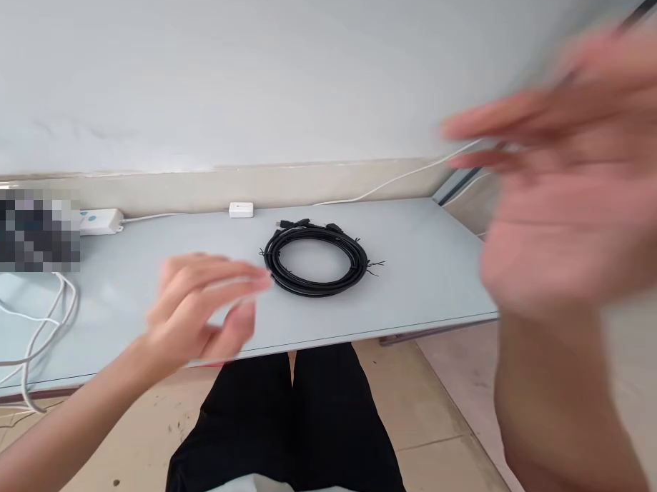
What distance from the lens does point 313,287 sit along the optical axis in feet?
1.247

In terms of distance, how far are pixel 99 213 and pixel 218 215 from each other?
24.0 cm

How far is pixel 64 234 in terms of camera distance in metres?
0.316

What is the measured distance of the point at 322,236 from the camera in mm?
452

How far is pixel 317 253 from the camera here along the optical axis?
424 mm

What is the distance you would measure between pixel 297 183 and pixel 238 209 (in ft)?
0.498

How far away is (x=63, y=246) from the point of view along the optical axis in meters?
0.315

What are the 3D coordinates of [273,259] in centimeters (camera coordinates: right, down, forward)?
(-9.5, 3.1, 38.3)

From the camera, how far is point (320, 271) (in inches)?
15.78

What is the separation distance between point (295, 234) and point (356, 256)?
0.123m

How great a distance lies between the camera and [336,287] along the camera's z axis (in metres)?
0.396

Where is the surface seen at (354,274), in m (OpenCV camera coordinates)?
(0.042, 0.063, 0.403)

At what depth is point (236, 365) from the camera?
0.458 metres

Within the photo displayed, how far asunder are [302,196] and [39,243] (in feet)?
1.711

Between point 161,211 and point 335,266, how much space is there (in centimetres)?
40.6

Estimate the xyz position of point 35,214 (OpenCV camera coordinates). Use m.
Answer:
(-0.512, -0.074, 0.296)

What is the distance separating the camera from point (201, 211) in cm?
46.7
